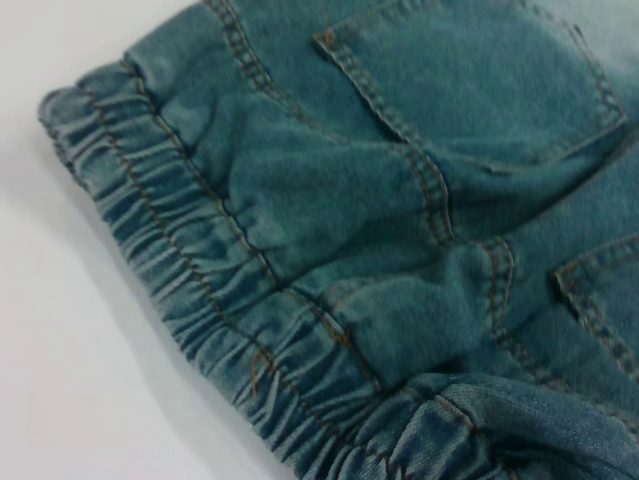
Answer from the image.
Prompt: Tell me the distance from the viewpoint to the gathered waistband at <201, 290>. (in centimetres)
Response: 23.7 centimetres

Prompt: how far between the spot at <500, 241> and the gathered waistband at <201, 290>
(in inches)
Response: 5.0 inches

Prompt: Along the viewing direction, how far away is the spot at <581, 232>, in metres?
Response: 0.267 metres

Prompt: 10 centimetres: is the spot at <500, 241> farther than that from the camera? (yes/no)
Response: yes

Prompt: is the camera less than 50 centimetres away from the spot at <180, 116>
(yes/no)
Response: yes

